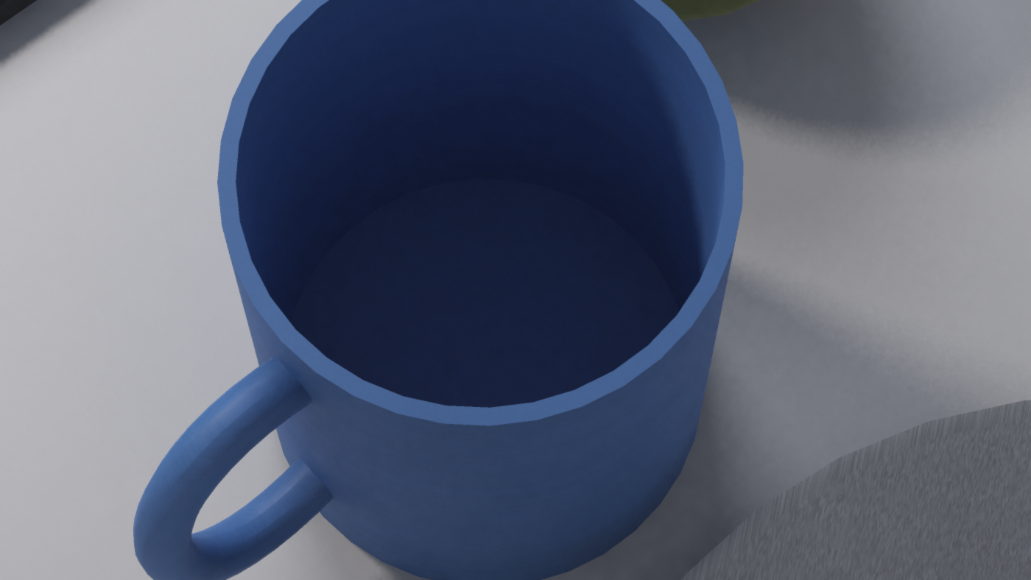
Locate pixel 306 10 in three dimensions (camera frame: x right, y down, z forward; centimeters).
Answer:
(-3.5, -4.6, 51.1)

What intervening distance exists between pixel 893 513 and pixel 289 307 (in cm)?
12.3

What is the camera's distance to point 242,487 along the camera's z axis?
23.64 inches

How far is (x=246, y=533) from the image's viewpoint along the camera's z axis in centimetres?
56.3

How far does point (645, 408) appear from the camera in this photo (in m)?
0.514

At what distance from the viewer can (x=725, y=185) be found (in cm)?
50.1

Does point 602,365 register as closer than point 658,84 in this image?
No

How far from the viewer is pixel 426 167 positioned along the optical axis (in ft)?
1.986

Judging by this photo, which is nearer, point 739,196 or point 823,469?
point 739,196

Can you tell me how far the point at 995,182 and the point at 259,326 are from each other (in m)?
0.183

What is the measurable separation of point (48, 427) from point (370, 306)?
67 mm

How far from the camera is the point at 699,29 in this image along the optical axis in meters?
0.631

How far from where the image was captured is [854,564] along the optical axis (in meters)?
0.582

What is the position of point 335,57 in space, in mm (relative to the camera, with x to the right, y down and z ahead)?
(-31, -40, 534)

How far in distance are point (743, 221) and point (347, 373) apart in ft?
0.489

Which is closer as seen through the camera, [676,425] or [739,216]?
[739,216]

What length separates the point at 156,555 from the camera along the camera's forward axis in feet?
1.712
